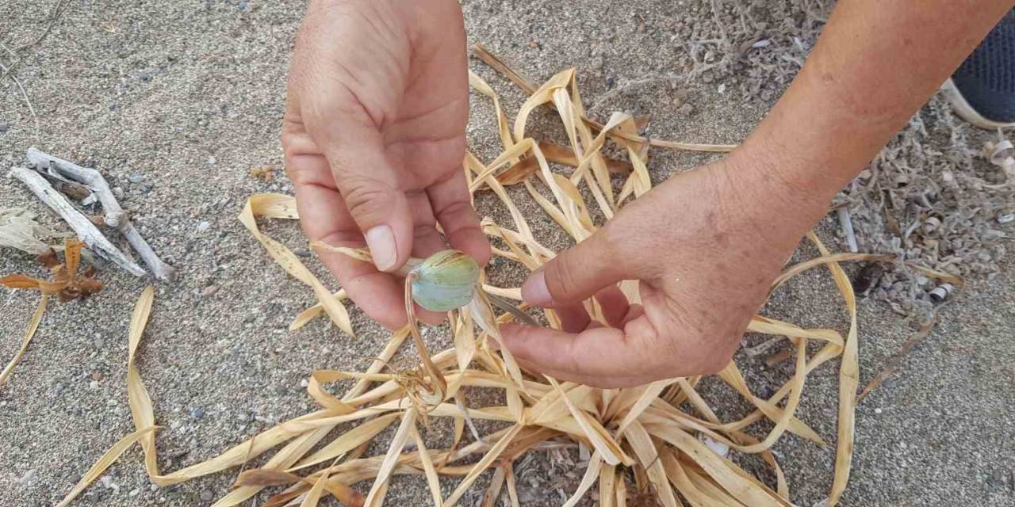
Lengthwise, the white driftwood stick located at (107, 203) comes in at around 0.11 m.
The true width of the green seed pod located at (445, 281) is 0.02 m.
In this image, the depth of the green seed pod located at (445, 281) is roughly 0.38 m.
